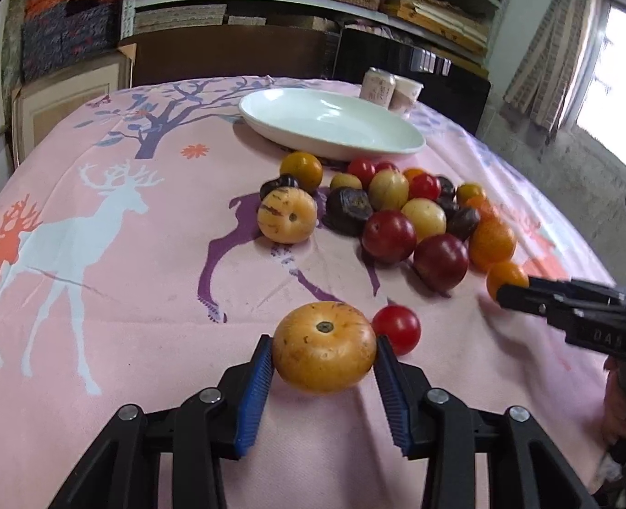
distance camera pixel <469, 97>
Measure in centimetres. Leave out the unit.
125.6

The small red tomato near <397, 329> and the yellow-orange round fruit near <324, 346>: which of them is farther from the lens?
small red tomato

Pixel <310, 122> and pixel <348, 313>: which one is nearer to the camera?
pixel <348, 313>

